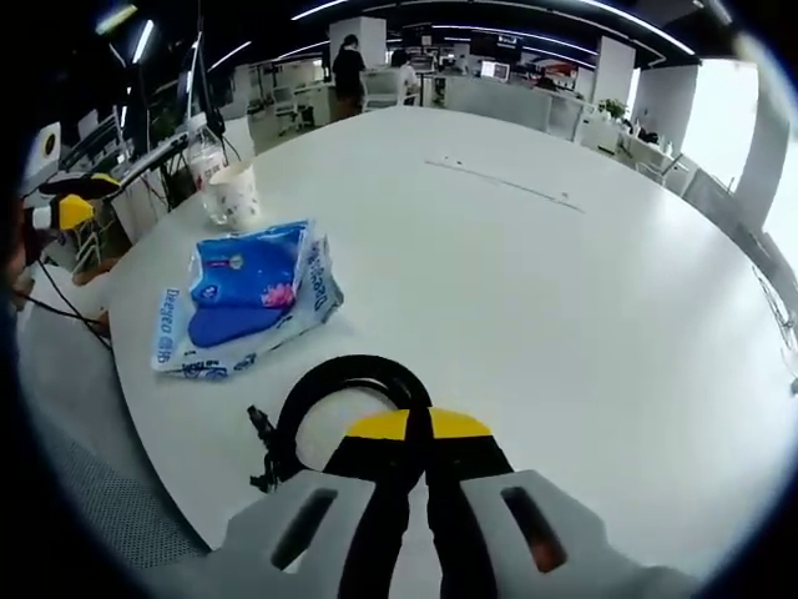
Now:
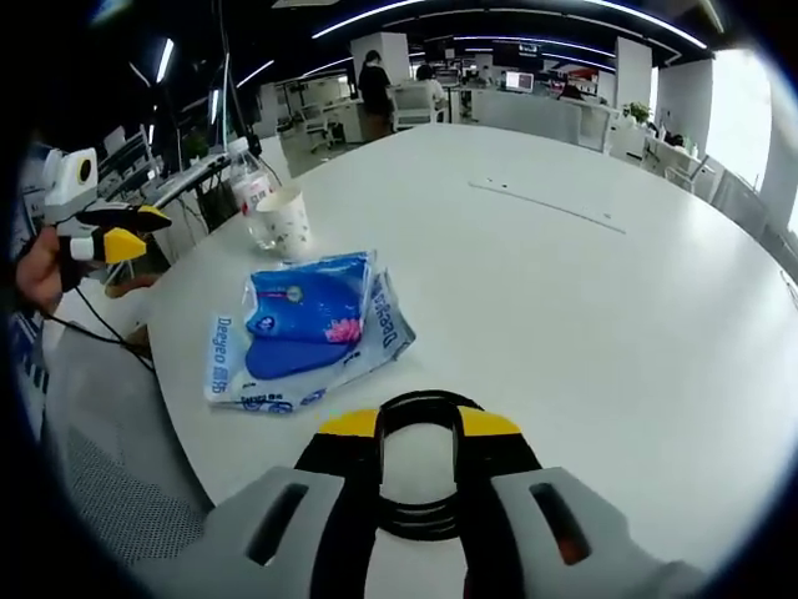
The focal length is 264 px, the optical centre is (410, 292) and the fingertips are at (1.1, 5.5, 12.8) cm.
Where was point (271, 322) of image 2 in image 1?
[214, 290]
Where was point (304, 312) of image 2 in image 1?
[244, 279]
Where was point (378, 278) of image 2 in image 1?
[317, 245]
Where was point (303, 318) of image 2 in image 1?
[243, 285]
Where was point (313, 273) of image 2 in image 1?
[254, 241]
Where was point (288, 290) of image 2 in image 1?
[231, 258]
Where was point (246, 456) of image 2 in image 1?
[186, 425]
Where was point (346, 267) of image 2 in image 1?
[284, 234]
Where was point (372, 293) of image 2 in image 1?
[309, 259]
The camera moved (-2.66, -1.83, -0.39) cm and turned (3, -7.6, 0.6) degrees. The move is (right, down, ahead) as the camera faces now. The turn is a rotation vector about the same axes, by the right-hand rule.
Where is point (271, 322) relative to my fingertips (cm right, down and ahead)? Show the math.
Same point in image 1: (214, 290)
Lens distortion: too large to triangulate
Depth by eye ≈ 23.4 cm
Right of the camera ≈ -13.8 cm
Down from the camera ≈ 3.0 cm
From the fingertips = (right, down, depth) - fingertips = (-13.8, 3.0, 23.4) - (1.1, 5.5, 12.8) = (-14.9, -2.5, 10.6) cm
If I closed now, would that point be between the fingertips? no
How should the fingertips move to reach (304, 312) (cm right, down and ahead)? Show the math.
Same point in image 1: (244, 279)
Lens distortion: too large to triangulate
Depth by eye ≈ 23.7 cm
Right of the camera ≈ -10.1 cm
Down from the camera ≈ 1.9 cm
From the fingertips = (right, down, depth) - fingertips = (-10.1, 1.9, 23.7) - (1.1, 5.5, 12.8) = (-11.2, -3.6, 10.9) cm
If I closed now, would that point be between the fingertips? no
